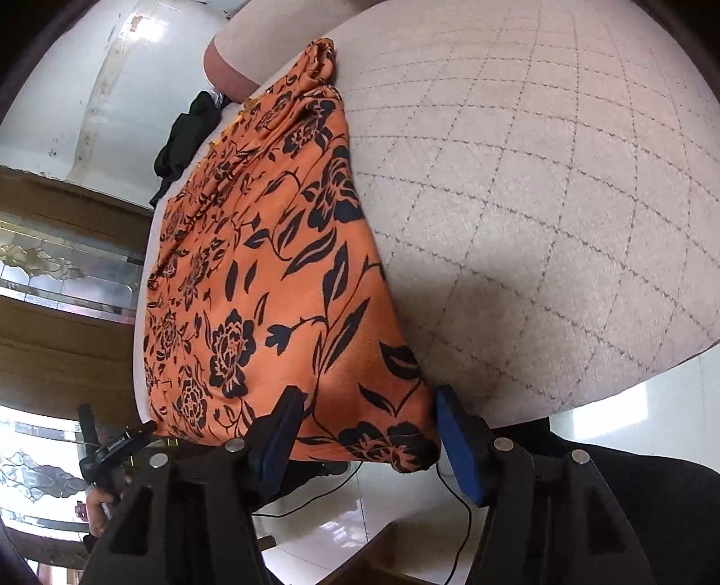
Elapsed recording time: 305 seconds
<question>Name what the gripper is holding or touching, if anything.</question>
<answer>A corner of the orange floral fabric</answer>
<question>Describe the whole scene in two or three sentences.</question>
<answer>A wide-angle wrist view shows a piece of orange fabric with a black floral print lying on a beige, quilted upholstered surface. Black gripper jaws are at the bottom of the view, above a shiny tiled floor with dark cables. On the left are brown panels with decorative glass, and another black gripper-like device with a hand by it.</answer>
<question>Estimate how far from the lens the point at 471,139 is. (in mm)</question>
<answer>119mm</answer>
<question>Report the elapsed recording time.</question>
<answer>The elapsed recording time is 305 seconds.</answer>
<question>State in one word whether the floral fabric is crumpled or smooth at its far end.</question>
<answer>Crumpled</answer>
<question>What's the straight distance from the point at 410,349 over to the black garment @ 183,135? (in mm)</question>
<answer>795mm</answer>
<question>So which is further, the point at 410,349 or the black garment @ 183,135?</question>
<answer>the black garment @ 183,135</answer>
